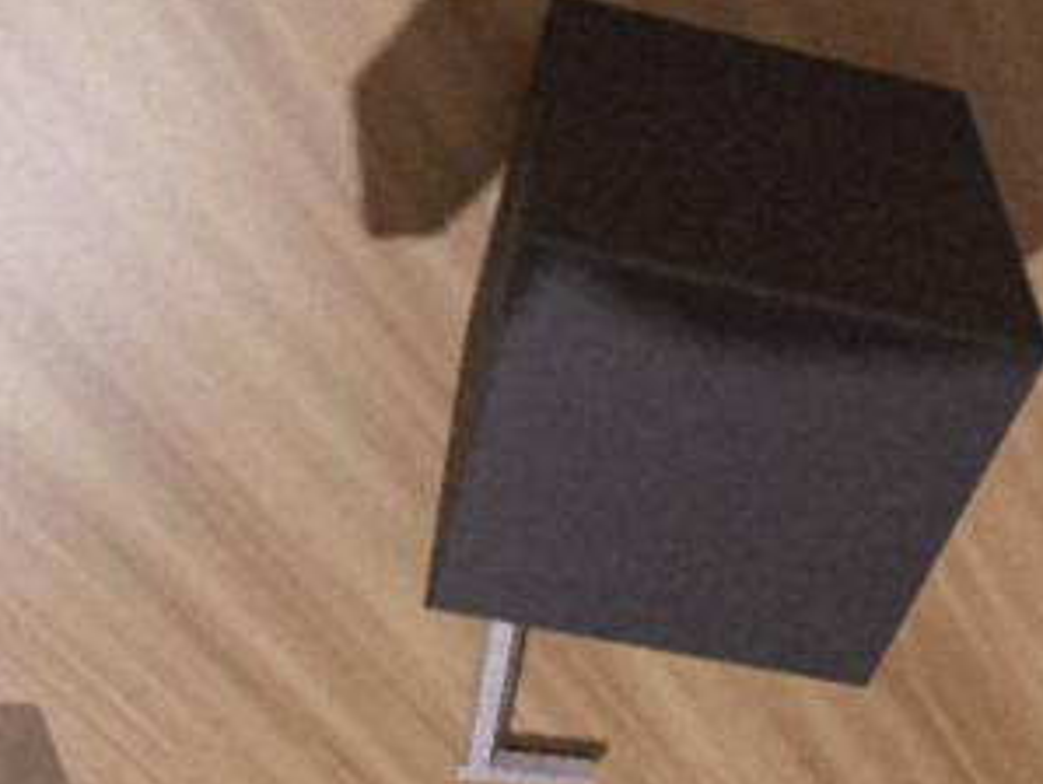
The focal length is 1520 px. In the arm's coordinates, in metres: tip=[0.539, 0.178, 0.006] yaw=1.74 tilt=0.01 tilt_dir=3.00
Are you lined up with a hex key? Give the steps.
Hex key: at (491, 715)
Going straight down, the gripper lands at: (636, 400)
Gap right in the image ≈ -0.015 m
Gap up in the image ≈ -0.042 m
Image right, in the arm's axes = (cos(yaw), sin(yaw)) = (cos(1.74), sin(1.74)) = (-0.168, 0.986)
Image up, in the arm's axes = (-sin(yaw), cos(yaw)) = (-0.986, -0.168)
Move = gap right × image right + gap up × image up = -0.015 × (-0.168, 0.986) + (-0.042) × (-0.986, -0.168) = (0.044, -0.008) m
Goal = tip + move = (0.539, 0.178) + (0.044, -0.008) = (0.583, 0.170) m
Distance to move = √(0.044² + (-0.008)²) = 0.045 m
Lined up (within 0.02 m)? 0.045 ≥ 0.02, so no
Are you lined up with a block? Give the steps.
Block: at (729, 351)
Going straight down, the gripper lands at: (636, 400)
Gap right in the image ≈ 0.006 m
Gap up in the image ≈ 0.033 m
Image right, in the arm's axes = (cos(yaw), sin(yaw)) = (cos(1.74), sin(1.74)) = (-0.168, 0.986)
Image up, in the arm's axes = (-sin(yaw), cos(yaw)) = (-0.986, -0.168)
Move = gap right × image right + gap up × image up = 0.006 × (-0.168, 0.986) + 0.033 × (-0.986, -0.168) = (-0.034, 0.000) m
Goal = tip + move = (0.539, 0.178) + (-0.034, 0.000) = (0.505, 0.178) m
Distance to move = √((-0.034)² + 0.000²) = 0.034 m
Lined up (within 0.02 m)? 0.034 ≥ 0.02, so no
